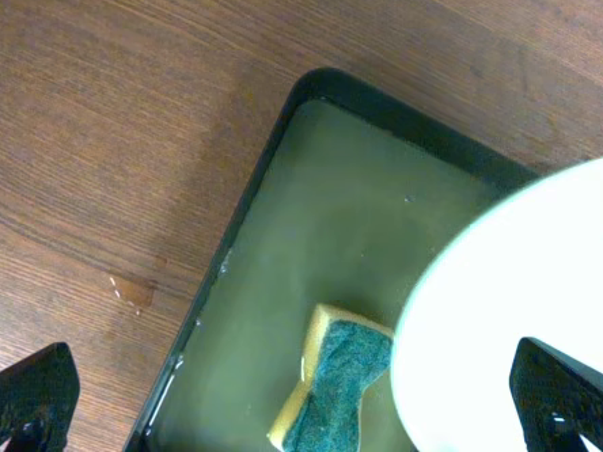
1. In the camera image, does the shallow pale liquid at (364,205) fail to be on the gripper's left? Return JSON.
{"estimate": "yes"}
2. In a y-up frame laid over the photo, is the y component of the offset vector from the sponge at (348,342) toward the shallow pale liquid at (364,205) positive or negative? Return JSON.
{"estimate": "positive"}
